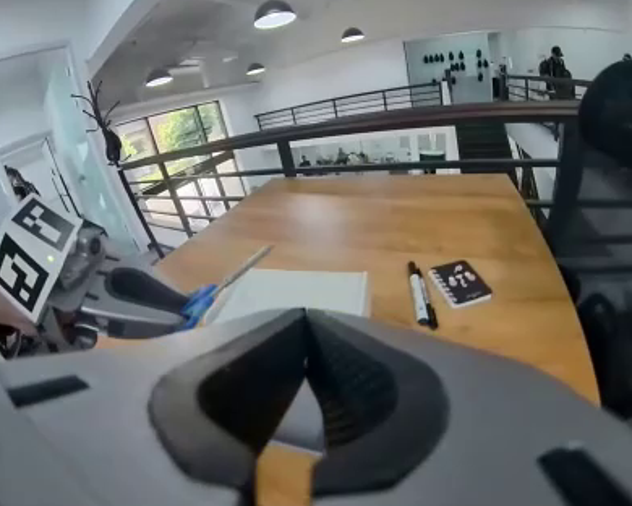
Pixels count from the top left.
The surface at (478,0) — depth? 289.2cm or so.
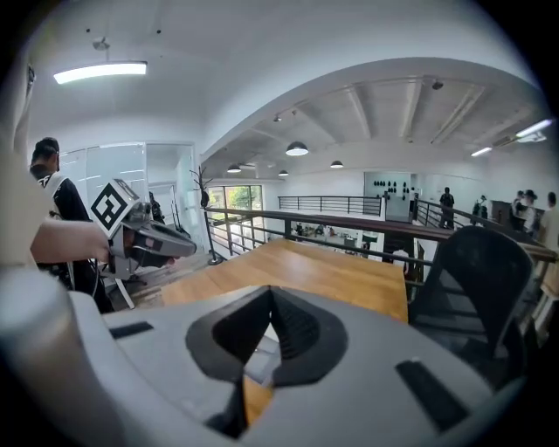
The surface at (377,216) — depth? 508.1cm or so.
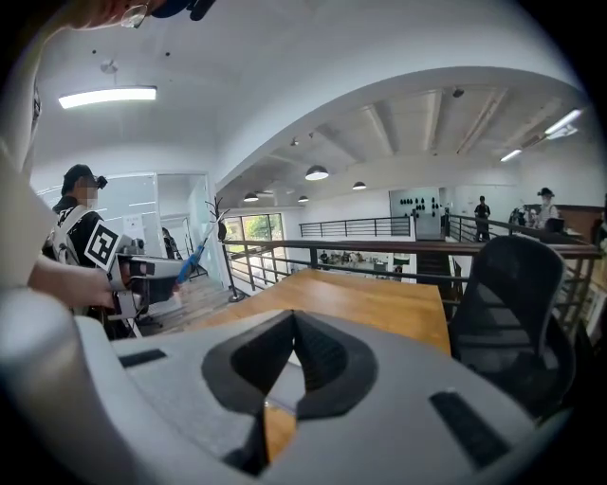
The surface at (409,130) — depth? 293.9cm or so.
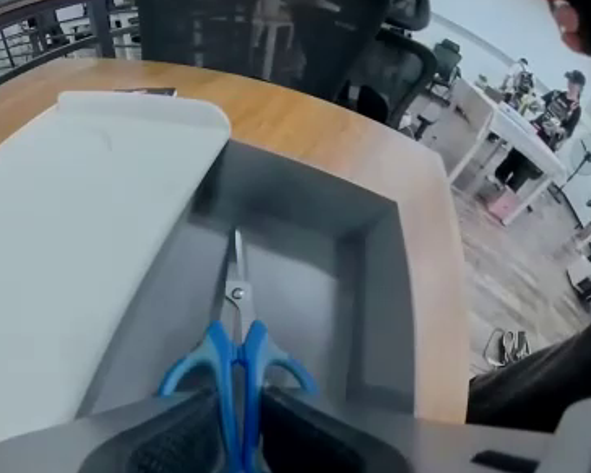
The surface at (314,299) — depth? 16.5cm or so.
